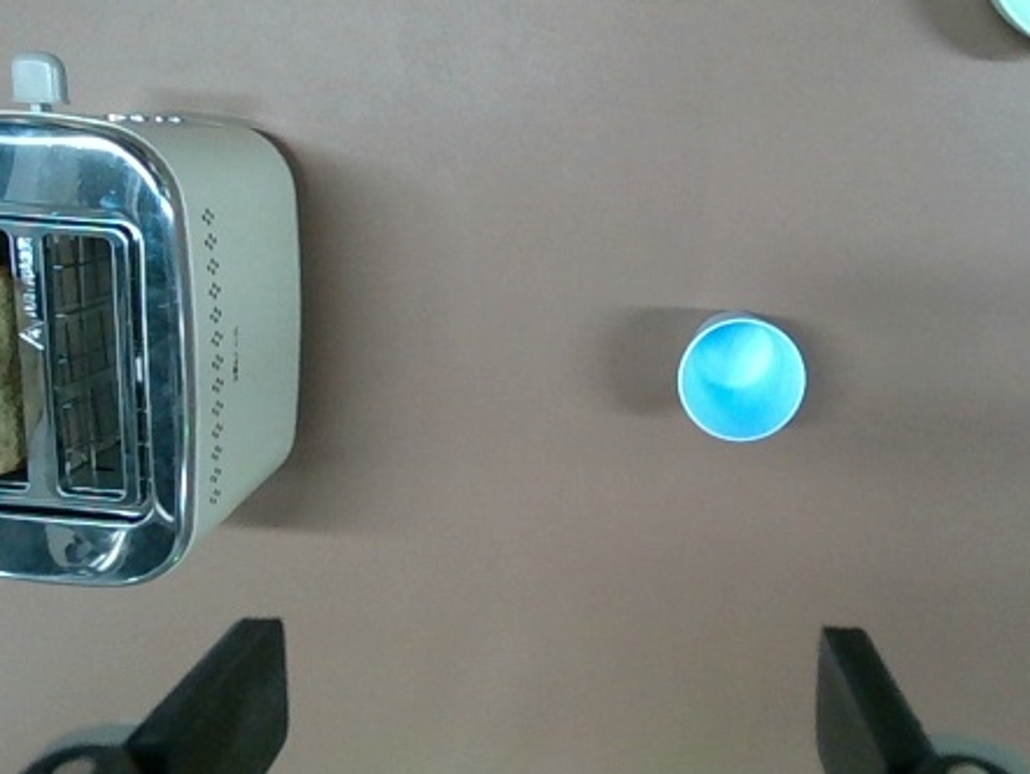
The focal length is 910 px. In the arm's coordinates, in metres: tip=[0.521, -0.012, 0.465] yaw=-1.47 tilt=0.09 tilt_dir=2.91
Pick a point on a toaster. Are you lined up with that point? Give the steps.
Toaster: at (145, 229)
Where the gripper would land: (617, 304)
Gap right in the picture ≈ -0.229 m
Gap up in the picture ≈ 0.067 m
Picture right, in the arm's axes = (cos(yaw), sin(yaw)) = (cos(-1.47), sin(-1.47)) = (0.101, -0.995)
Picture up, in the arm's axes = (-sin(yaw), cos(yaw)) = (0.995, 0.101)
Move = gap right · picture right + gap up · picture up = -0.229 · (0.101, -0.995) + 0.067 · (0.995, 0.101) = (0.044, 0.235) m
New position = tip + move = (0.521, -0.012) + (0.044, 0.235) = (0.565, 0.223) m
Distance to move = √(0.044² + 0.235²) = 0.239 m
Lined up (within 0.02 m)? 0.239 ≥ 0.02, so no
